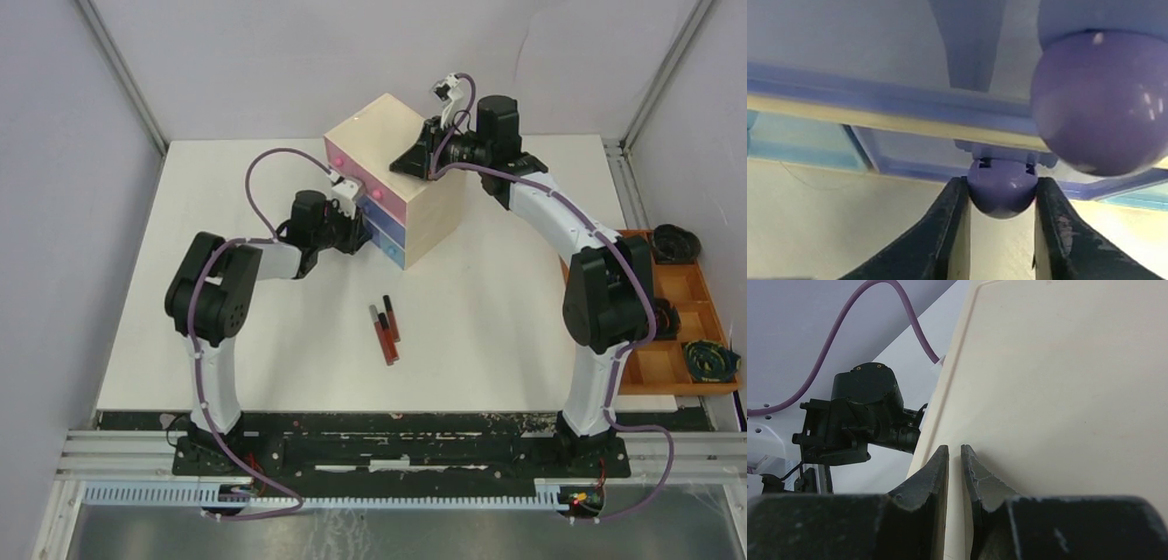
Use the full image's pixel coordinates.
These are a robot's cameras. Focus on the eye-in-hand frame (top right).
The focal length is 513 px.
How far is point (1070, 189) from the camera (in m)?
0.163
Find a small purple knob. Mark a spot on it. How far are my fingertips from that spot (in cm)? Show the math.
Where the fingertips would meet: at (1003, 187), depth ~ 14.9 cm
Small purple knob: at (1002, 185), depth ~ 12.7 cm
Forward = object depth - fingertip depth = 12.7 - 14.9 = -2.2 cm
Right of the fingertips ~ 0.0 cm
Down from the fingertips ~ -0.3 cm
Distance = sqrt(forward**2 + right**2 + down**2) = sqrt((-2.2)**2 + 0.0**2 + (-0.3)**2) = 2.2 cm
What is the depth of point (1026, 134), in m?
0.097
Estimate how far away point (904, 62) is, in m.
0.085
